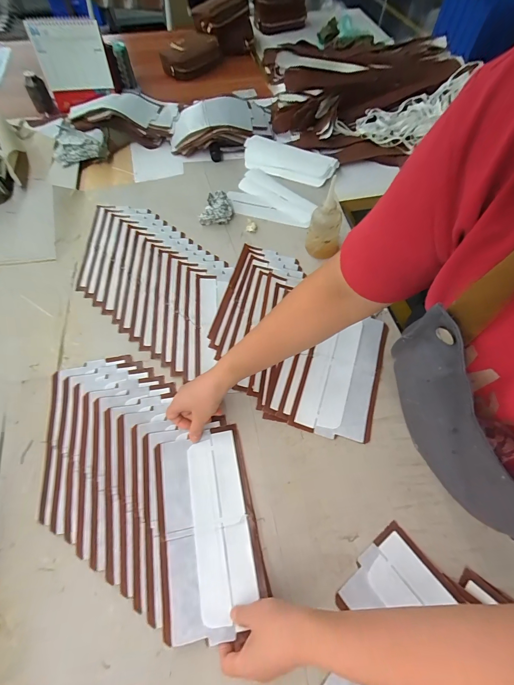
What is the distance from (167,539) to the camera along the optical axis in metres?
0.400

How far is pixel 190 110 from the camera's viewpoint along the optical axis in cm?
80.8

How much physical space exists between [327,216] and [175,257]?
12.56 inches

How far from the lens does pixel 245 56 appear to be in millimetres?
1040

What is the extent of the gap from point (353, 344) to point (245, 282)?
0.241 meters

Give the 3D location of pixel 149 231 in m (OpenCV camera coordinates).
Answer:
(-0.243, -0.251, 0.694)

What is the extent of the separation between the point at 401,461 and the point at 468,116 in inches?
17.03

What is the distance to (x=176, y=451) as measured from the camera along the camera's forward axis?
1.493ft

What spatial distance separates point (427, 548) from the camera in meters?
0.404

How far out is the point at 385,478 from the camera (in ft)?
1.474

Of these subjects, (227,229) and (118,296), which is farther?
(227,229)

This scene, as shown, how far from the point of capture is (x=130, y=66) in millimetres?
938

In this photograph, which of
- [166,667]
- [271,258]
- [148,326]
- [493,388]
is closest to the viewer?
[493,388]

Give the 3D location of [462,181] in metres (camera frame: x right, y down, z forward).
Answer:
(0.121, -0.095, 0.180)

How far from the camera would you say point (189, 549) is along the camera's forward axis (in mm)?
397

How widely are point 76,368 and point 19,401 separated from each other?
0.313ft

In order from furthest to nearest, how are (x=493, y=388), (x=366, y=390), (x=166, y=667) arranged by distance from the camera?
(x=366, y=390) > (x=166, y=667) > (x=493, y=388)

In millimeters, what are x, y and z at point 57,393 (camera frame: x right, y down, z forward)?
(-328, 83, 505)

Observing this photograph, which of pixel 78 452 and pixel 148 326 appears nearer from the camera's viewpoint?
pixel 78 452

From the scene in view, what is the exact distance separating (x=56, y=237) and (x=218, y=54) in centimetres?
80.8

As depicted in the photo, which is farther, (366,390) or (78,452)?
(366,390)

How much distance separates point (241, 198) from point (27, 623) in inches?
32.49

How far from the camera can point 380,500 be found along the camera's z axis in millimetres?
434
